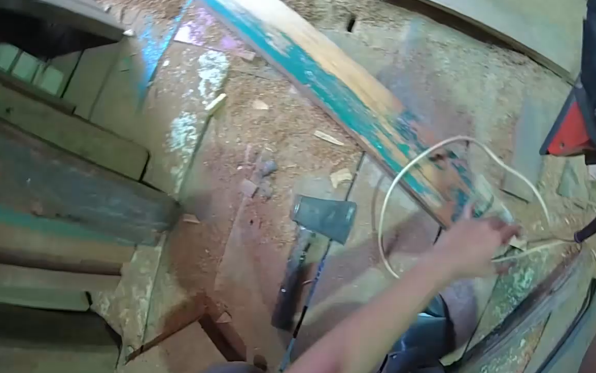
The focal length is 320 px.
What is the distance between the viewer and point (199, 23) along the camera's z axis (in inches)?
25.07

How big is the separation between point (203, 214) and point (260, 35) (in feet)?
1.19

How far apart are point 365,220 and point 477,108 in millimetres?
327

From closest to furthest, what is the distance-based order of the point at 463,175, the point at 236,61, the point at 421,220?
the point at 463,175
the point at 421,220
the point at 236,61

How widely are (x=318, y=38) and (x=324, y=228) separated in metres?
0.35

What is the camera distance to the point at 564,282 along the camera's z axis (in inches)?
17.48

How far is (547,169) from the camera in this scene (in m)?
0.50

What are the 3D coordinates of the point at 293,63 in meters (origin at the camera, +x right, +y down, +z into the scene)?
(-0.011, -0.221, 0.542)

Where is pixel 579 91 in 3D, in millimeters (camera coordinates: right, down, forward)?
(229, -80, 175)

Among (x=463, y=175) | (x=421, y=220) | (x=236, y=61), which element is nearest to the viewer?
(x=463, y=175)

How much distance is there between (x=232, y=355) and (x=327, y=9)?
2.485ft

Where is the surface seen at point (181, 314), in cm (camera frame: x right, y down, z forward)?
(-25.8, 27.3, 61.4)

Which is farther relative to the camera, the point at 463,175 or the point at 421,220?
the point at 421,220

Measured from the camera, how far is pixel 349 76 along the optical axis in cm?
52.6

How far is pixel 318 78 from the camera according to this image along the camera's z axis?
533mm

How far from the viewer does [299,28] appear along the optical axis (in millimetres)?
536

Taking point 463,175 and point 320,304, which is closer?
point 463,175

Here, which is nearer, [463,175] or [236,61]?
[463,175]

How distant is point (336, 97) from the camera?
527 millimetres

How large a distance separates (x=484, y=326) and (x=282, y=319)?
407mm

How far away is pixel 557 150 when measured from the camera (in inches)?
8.98

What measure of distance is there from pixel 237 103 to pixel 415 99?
1.158 feet

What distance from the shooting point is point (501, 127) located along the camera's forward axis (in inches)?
20.88
